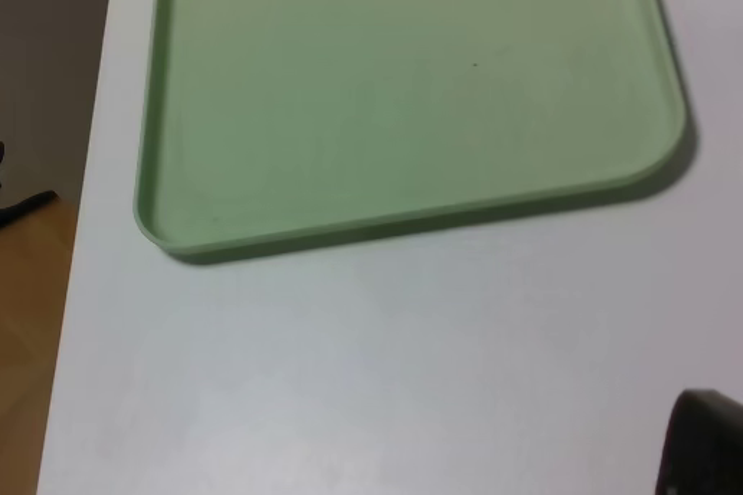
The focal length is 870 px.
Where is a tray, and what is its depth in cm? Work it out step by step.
Location: (398, 49)
Endpoints: (149, 84), (681, 84)
Span in the image = 681 - 149 = 532 px
True span ≈ 25.7 cm
Depth = focal length × true span / span in the image = 870 × 25.7 / 532 = 42.0 cm
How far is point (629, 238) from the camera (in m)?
0.36
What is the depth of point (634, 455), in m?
0.32
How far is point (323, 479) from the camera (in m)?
0.35
